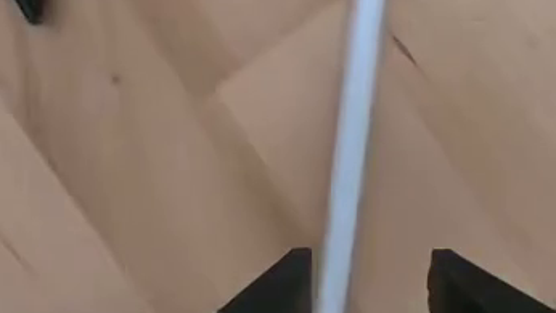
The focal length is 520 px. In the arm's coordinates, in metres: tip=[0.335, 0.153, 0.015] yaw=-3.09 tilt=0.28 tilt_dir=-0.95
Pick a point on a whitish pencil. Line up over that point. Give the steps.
Whitish pencil: at (351, 114)
Spot straight below the gripper: (383, 237)
Error right in the image ≈ -0.008 m
Error up in the image ≈ 0.031 m
Image right, in the arm's axes = (cos(yaw), sin(yaw)) = (cos(-3.09), sin(-3.09)) = (-0.999, -0.052)
Image up, in the arm's axes = (-sin(yaw), cos(yaw)) = (0.052, -0.999)
Move = error right · image right + error up · image up = -0.008 · (-0.999, -0.052) + 0.031 · (0.052, -0.999) = (0.010, -0.031) m
New position = tip + move = (0.335, 0.153) + (0.010, -0.031) = (0.345, 0.122) m
Distance to move = √(0.010² + (-0.031)²) = 0.033 m
Lined up to begin with (within 0.02 m)? 0.033 ≥ 0.02, so no
